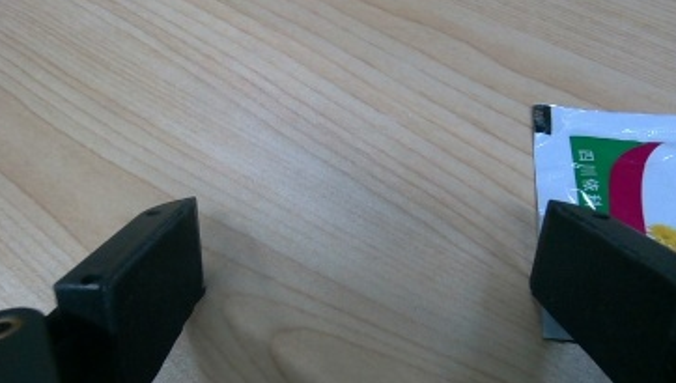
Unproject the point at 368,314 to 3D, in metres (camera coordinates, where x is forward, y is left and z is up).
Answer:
(0.096, -0.007, -0.030)

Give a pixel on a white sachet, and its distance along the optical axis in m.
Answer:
(628, 163), 0.118 m

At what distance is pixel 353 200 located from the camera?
0.111m

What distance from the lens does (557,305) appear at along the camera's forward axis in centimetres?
8.1

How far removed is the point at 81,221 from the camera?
0.106 meters

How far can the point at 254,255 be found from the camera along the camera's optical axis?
103mm

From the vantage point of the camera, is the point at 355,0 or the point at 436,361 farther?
the point at 355,0

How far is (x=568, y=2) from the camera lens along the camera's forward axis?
15.4cm

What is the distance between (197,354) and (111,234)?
4.0 centimetres

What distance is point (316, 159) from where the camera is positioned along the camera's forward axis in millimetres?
117

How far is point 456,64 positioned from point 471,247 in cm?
6.5

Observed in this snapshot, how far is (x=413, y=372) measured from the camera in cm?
9.0

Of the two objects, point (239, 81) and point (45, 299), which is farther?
point (239, 81)

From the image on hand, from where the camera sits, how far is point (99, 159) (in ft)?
0.379

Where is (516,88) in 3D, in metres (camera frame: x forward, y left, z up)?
(0.132, -0.057, 0.033)

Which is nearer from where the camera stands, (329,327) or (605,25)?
(329,327)

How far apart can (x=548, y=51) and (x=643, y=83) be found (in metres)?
0.031

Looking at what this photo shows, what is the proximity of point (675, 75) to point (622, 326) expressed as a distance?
0.365 ft
